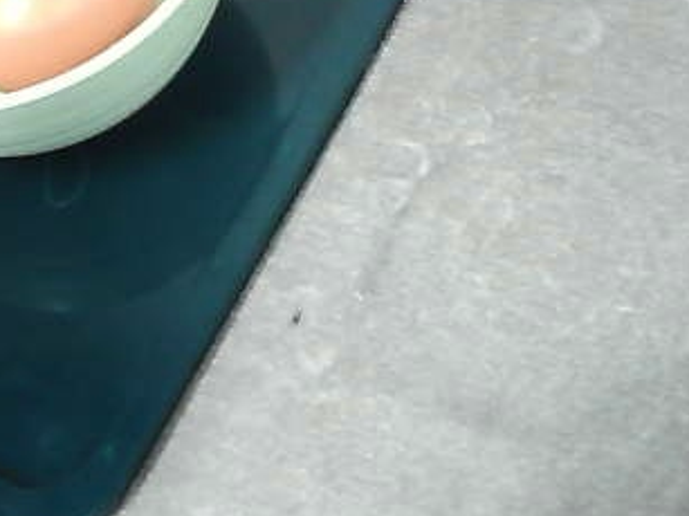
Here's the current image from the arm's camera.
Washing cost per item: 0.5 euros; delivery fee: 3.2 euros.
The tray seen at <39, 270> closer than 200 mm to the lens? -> no
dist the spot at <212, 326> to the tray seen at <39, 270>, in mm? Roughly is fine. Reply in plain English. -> Taking depth into account, the spot at <212, 326> and the tray seen at <39, 270> are 55 mm apart.
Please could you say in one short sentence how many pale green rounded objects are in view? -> There is one pale green rounded object in view.
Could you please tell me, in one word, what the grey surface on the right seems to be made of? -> Stone
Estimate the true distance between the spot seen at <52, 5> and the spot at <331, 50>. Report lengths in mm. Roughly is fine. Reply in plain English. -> Measured in 3D, the distance from the spot seen at <52, 5> to the spot at <331, 50> is 82 mm.
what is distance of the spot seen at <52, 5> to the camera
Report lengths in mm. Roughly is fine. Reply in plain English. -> Along the camera's viewing axis, the spot seen at <52, 5> is 266 mm out.
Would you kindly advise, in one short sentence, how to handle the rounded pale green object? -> Grip it gently by its rim and keep it level so that nothing inside tips out.
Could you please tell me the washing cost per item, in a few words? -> 0.5 euros per item
